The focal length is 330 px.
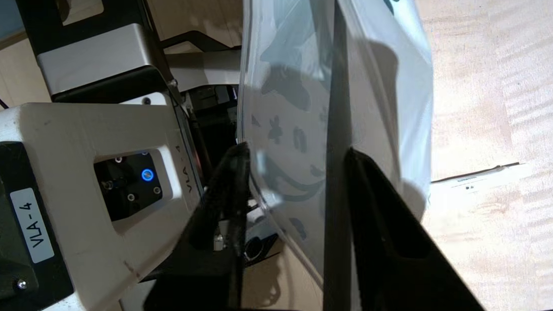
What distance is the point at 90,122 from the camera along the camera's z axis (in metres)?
0.242

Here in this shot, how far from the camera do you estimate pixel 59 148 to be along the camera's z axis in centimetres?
20.3

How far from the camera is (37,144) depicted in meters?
0.186

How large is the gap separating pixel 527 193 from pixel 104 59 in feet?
1.471

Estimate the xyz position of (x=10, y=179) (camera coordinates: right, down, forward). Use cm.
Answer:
(-14.2, 1.3, 17.0)

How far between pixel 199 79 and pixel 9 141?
62.8 centimetres

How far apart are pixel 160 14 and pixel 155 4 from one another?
0.118ft

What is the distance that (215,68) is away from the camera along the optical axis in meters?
0.770

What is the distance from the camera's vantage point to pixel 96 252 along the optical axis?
0.210 metres

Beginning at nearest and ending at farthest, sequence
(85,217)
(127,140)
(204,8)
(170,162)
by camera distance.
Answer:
(85,217), (127,140), (170,162), (204,8)

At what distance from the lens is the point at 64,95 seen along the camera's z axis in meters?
0.408

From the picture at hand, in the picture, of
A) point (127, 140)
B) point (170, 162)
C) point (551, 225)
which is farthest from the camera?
point (170, 162)

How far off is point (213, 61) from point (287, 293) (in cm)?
76.9

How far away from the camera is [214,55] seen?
0.780 metres

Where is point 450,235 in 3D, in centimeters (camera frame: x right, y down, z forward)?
(13.1, 6.0, 24.4)

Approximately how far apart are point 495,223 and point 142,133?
314 millimetres

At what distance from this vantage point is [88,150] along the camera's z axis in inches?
9.09

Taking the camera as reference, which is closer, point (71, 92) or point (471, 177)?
point (471, 177)

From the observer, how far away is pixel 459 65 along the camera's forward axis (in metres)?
0.231

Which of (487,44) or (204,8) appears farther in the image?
(204,8)

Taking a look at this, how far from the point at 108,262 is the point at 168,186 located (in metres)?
0.169

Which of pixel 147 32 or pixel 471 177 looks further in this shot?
pixel 147 32

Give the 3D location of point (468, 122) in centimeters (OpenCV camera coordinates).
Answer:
(13.7, -2.3, 23.4)
